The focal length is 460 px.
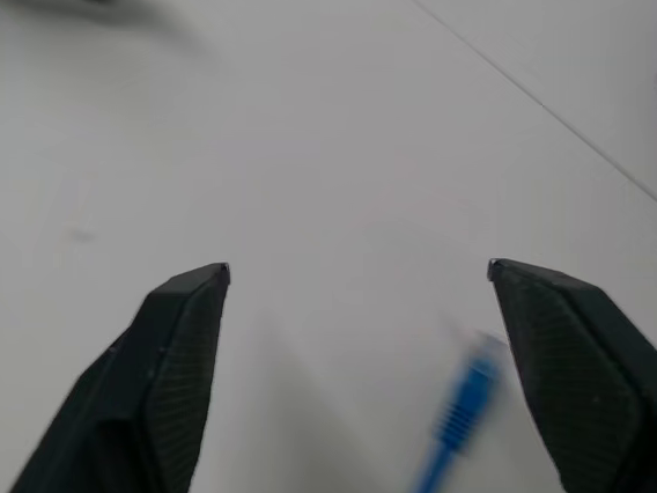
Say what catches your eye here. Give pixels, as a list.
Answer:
- cable (459, 414)

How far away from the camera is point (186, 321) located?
0.072 meters

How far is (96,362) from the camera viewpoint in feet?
0.208

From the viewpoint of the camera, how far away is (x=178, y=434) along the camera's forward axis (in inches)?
2.68

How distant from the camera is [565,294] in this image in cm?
7.6

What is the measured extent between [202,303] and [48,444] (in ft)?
0.103

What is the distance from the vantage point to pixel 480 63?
278 mm

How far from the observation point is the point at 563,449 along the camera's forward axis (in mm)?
74

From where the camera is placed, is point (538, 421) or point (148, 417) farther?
point (538, 421)

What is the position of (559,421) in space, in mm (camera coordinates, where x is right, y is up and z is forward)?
(37, -28, 75)

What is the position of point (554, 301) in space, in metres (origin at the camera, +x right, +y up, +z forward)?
(0.038, -0.009, 0.077)

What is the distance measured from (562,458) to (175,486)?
0.199ft

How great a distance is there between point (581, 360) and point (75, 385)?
0.240ft

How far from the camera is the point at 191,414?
0.074 meters

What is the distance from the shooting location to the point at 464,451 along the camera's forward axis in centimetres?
14.3
